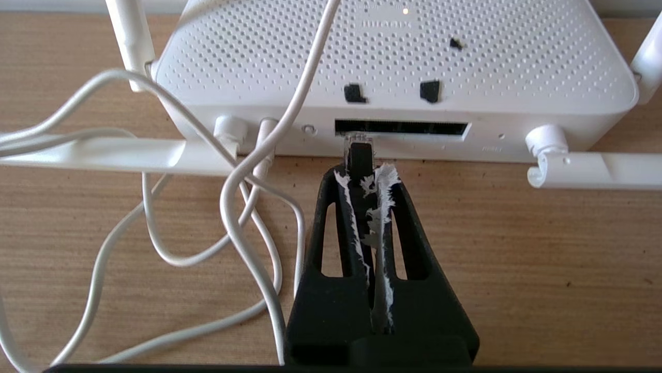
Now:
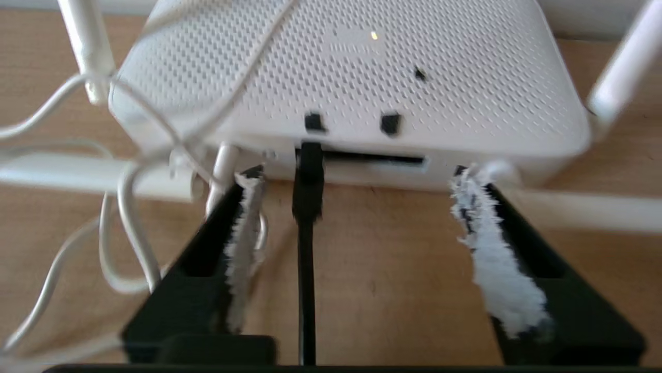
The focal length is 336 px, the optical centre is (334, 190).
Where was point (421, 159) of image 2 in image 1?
[462, 125]
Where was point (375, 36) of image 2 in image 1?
[406, 11]
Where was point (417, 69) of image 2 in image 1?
[451, 39]
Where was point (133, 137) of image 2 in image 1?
[176, 118]
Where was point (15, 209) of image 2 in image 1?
[65, 194]
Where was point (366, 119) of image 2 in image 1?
[405, 87]
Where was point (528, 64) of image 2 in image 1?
[565, 28]
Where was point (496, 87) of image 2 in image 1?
[534, 50]
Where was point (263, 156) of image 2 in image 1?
[302, 131]
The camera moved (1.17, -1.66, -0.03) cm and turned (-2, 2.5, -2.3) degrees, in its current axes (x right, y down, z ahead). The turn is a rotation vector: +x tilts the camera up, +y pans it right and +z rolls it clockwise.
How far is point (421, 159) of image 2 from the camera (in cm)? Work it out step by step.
Match in image 1: (462, 125)
Lens distortion: small
Corrected for the turn = (462, 125) rotated by (2, -2.5, 2.3) degrees = (449, 119)
Parallax in y = 119 - 159 = -40 px
Pixels from centre = 119 - 190 = -71 px
Depth = (focal length × move down - pixels from centre × move ahead) / parallax = (336 × (-1.66) - (-71) × (-0.03)) / (-40) = (-557.76 - 2.13) / (-40) = -559.89 / (-40) = 14.0 cm
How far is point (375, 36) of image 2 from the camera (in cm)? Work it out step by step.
Match in image 1: (406, 11)
Lens distortion: small
Corrected for the turn = (406, 11) rotated by (2, -2.5, 2.3) degrees = (399, 0)
Parallax in y = 0 - 36 = -36 px
Pixels from centre = 0 - 190 = -190 px
Depth = (focal length × move down - pixels from centre × move ahead) / parallax = (336 × (-1.66) - (-190) × (-0.03)) / (-36) = (-557.76 - 5.7) / (-36) = -563.46 / (-36) = 15.7 cm
